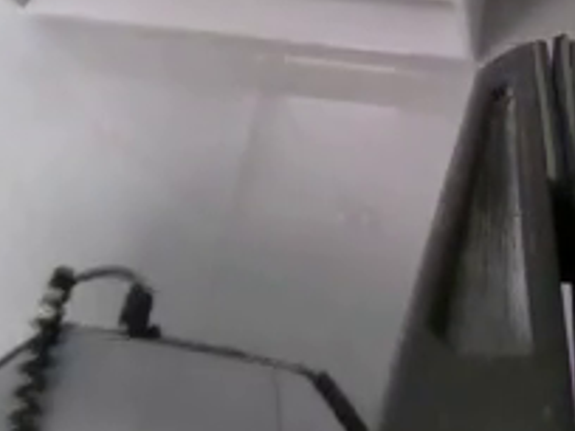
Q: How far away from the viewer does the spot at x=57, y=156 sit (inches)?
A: 40.2 inches
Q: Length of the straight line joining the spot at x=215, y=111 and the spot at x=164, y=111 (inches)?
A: 2.1 inches
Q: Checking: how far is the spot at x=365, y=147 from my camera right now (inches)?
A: 37.7 inches
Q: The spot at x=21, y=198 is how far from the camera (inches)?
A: 40.4 inches
